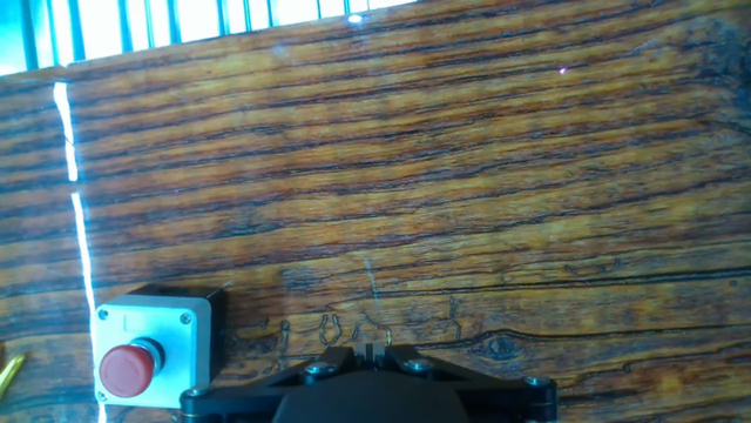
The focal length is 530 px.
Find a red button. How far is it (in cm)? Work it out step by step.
Position in the image: (126, 368)
Opposite edges: (100, 371), (153, 371)
Span in pixels = 153 - 100 = 53 px
Actual span ~ 3.3 cm
Depth = focal length * actual span / span in pixels = 530 * 3.3 / 53 = 33.0 cm
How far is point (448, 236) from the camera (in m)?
0.42
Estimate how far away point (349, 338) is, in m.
0.43
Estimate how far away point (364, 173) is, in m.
0.42
